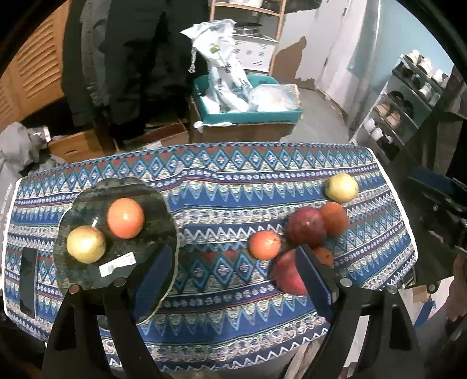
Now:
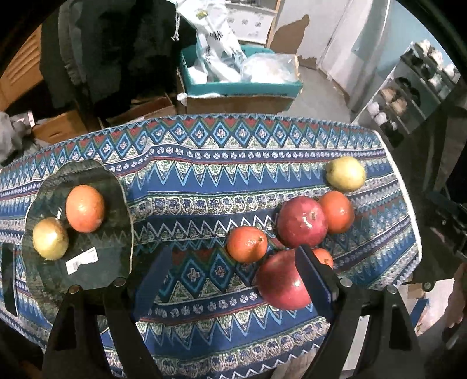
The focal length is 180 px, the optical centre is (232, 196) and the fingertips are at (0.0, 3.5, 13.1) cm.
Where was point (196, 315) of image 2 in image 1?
[225, 303]
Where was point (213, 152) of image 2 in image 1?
[233, 175]
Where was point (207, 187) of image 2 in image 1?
[230, 202]
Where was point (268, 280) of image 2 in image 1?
[282, 274]
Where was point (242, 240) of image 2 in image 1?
[260, 242]
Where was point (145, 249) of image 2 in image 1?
[182, 251]
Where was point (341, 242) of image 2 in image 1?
[341, 244]
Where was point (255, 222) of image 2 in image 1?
[269, 229]
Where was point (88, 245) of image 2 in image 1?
[125, 250]
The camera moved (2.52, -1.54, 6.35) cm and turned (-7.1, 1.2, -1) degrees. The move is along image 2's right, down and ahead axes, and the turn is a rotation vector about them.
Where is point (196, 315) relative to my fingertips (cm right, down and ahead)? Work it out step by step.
Match in image 1: (225, 303)
Lens distortion: too large to triangulate
Estimated depth ≈ 16.8 cm
Right of the camera ≈ -4.1 cm
Down from the camera ≈ 13.6 cm
From the fingertips = (right, down, depth) - fingertips = (-4.1, 13.6, 16.8) - (0.0, 3.5, 13.1) = (-4.1, 10.1, 3.7) cm
Between the fingers? no
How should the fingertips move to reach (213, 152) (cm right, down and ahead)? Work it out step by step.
Match in image 1: (233, 175)
Lens distortion: small
With the camera's turn undone = (233, 175) rotated by (7.1, -1.2, 1) degrees = (230, 152)
Shift in x = 230 - 213 = 17 px
Pixels from centre = 230 - 232 = -2 px
Depth = (focal length × move right - pixels from centre × move ahead) / shift = (180 × 2.52 - (-2) × 6.35) / 17 = (453.6 - (-12.7)) / 17 = 466.3 / 17 = 27.4 cm
Right of the camera ≈ -3.0 cm
Down from the camera ≈ -6.9 cm
From the fingertips = (right, down, depth) - fingertips = (-3.0, -6.9, 27.4) - (0.0, 3.5, 13.1) = (-3.0, -10.4, 14.3) cm
Between the fingers? no
